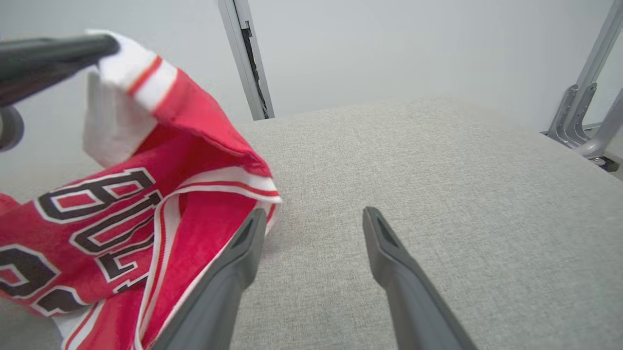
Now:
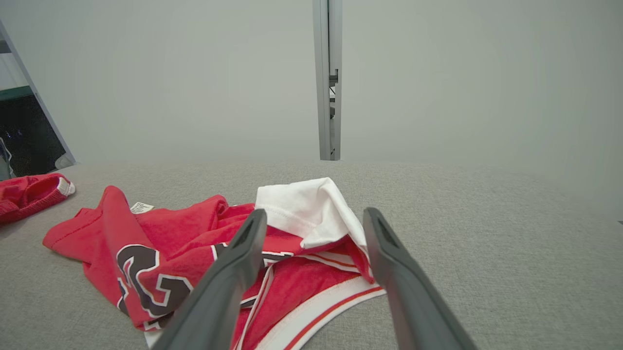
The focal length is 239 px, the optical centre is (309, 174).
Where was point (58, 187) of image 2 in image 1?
out of view
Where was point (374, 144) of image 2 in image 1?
[306, 98]
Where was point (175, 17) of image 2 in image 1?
out of view
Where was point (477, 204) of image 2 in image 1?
[395, 131]
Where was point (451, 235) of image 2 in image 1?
[369, 162]
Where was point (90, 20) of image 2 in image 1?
out of view
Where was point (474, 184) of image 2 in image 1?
[393, 114]
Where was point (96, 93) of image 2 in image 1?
out of view
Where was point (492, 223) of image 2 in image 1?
[408, 144]
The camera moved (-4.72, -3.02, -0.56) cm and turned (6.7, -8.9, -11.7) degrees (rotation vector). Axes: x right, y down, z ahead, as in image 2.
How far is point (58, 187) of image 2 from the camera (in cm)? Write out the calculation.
Same point in image 1: out of view, so can't triangulate
Estimated depth: about 32.1 cm
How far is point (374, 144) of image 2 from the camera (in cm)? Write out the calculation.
Same point in image 1: (306, 98)
Lens distortion: small
Corrected for the turn = (306, 98) rotated by (-6.7, 8.9, 11.7) degrees = (355, 131)
Disparity in x = 355 - 374 = -19 px
Pixels from centre = 355 - 309 = 46 px
Depth = (focal length * move right - pixels from centre * move ahead) / disparity = (239 * (-4.72) - 46 * (-0.56)) / (-19) = (-1128.08 - (-25.76)) / (-19) = -1102.32 / (-19) = 58.0 cm
